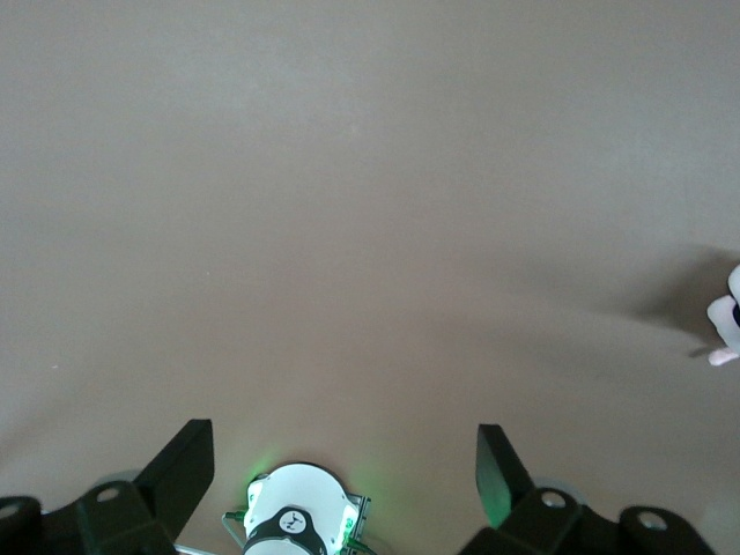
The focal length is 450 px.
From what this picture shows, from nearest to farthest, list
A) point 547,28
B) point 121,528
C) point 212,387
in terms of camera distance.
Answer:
1. point 121,528
2. point 547,28
3. point 212,387

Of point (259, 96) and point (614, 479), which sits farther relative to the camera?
point (614, 479)

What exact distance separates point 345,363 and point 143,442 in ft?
1.23

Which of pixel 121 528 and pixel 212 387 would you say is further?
pixel 212 387

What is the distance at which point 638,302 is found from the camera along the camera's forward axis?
0.60m

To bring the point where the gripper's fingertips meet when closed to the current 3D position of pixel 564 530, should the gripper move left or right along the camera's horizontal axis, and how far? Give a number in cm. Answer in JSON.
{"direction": "right", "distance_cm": 5.1}

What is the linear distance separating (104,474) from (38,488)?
134 mm

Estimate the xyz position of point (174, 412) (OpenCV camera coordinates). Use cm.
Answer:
(-31.9, 20.8, 71.4)

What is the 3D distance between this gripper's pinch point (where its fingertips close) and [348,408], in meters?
0.54

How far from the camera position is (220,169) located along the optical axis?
1.996 ft

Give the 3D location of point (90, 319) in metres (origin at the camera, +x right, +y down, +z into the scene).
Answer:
(-0.436, 0.058, 0.686)

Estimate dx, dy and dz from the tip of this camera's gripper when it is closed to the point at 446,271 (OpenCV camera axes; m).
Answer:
(0.111, -0.078, 0.451)

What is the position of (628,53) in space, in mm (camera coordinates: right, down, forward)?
(305, -273, 530)

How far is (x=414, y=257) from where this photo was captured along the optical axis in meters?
0.61

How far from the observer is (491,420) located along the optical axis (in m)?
0.66

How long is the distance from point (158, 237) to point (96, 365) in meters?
0.24

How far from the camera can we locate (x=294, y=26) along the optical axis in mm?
555

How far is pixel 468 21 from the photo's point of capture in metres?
0.54

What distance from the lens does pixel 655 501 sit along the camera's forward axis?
0.67 meters

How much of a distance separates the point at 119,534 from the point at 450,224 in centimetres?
54.8

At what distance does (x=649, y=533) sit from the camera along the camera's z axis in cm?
9.1

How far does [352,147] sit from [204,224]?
23.6 cm

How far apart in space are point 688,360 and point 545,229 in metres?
0.28

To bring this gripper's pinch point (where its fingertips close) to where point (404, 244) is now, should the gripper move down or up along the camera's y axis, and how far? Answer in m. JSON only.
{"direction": "up", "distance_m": 0.114}

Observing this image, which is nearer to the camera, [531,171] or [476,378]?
[531,171]

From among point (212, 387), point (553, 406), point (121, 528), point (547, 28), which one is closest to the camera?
point (121, 528)

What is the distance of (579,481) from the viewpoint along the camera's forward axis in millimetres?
677
